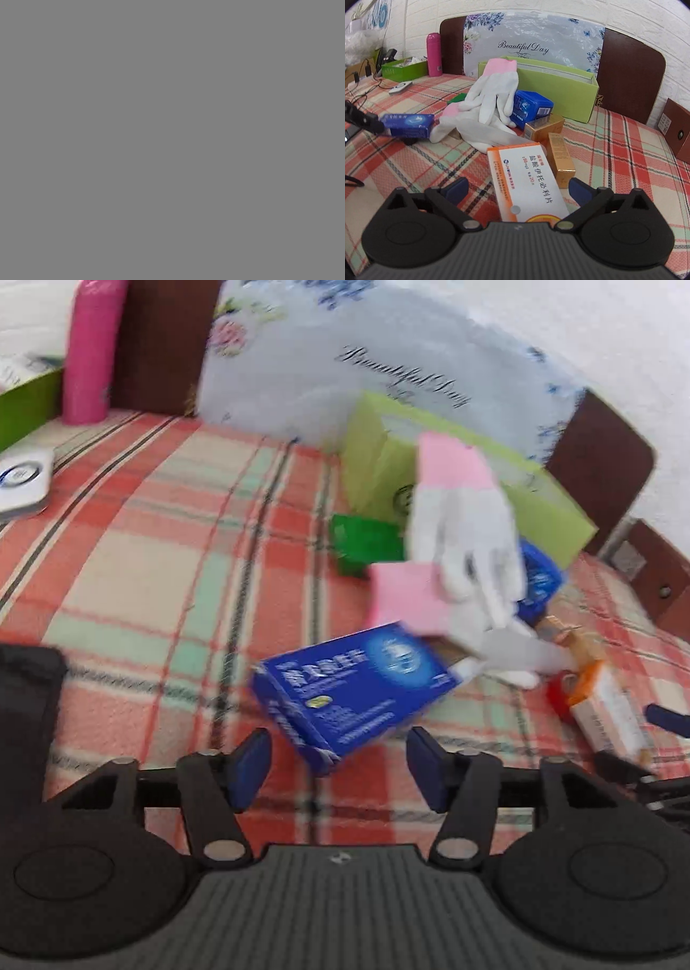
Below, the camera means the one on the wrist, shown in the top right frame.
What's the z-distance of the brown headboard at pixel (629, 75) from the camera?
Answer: 352 millimetres
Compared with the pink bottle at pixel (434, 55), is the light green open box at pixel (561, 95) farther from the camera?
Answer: no
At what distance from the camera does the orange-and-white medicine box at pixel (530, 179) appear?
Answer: 141 millimetres
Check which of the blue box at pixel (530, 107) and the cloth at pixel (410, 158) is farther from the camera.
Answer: the blue box
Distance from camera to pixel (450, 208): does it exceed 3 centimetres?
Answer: yes
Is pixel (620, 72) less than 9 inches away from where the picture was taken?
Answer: no
